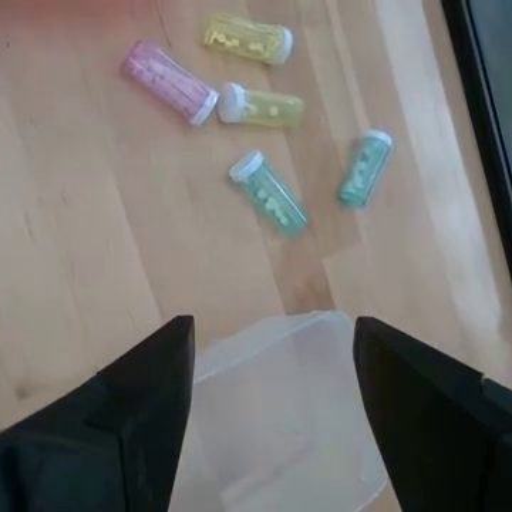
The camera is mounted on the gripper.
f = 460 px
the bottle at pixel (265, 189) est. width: 0.026 meters
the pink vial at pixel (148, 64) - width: 0.023 meters
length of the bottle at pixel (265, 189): 0.069 meters
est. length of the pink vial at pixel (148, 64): 0.062 meters
